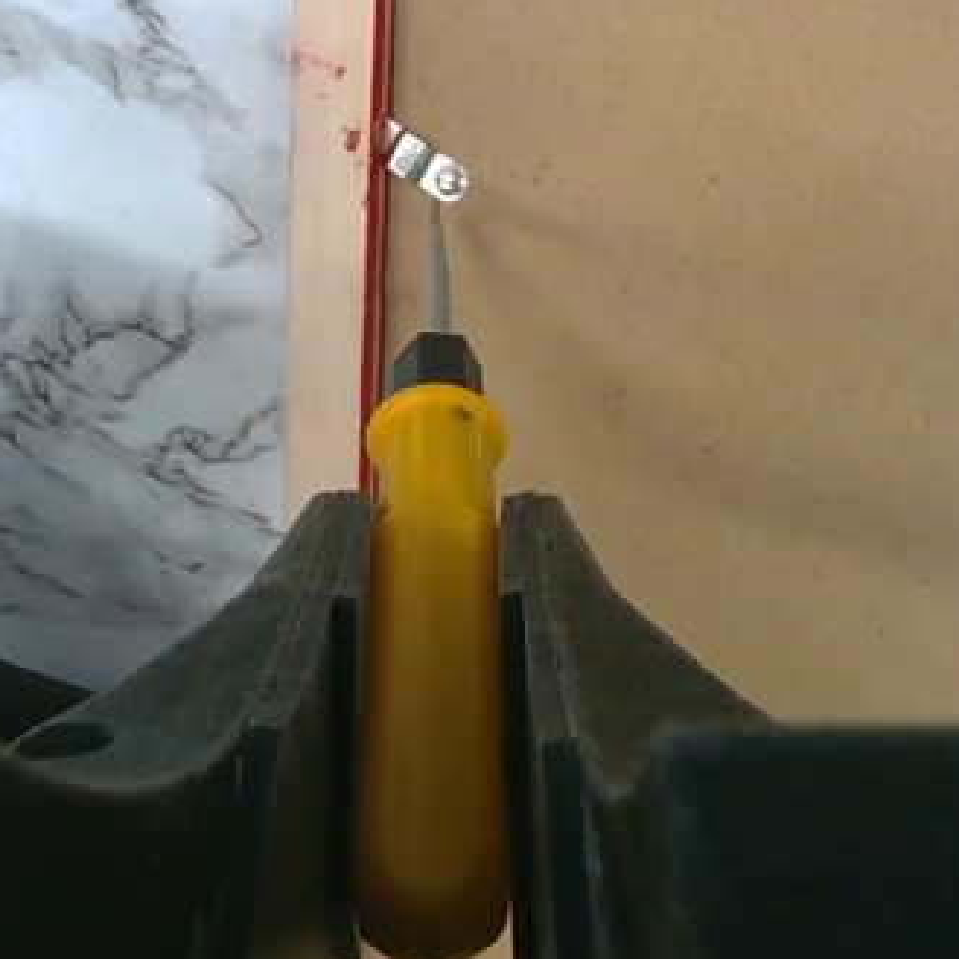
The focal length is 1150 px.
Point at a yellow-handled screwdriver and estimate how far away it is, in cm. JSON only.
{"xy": [432, 773], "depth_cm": 10.2}
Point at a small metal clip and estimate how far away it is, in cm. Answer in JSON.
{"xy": [412, 161], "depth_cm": 22.3}
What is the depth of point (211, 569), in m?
0.25
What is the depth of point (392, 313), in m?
0.23
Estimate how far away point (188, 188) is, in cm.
23.8
